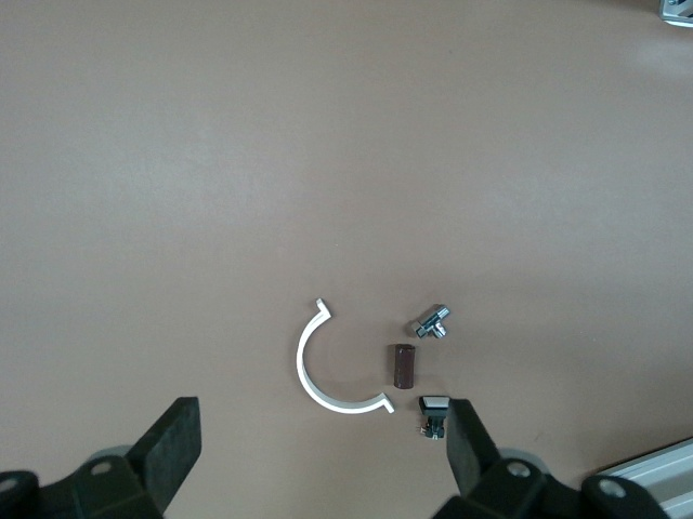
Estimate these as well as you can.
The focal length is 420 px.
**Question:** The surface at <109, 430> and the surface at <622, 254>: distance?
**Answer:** Approximately 82.2 centimeters

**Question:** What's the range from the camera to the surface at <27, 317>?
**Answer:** Approximately 60.0 centimeters

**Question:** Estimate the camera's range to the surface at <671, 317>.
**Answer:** Approximately 65.5 centimeters

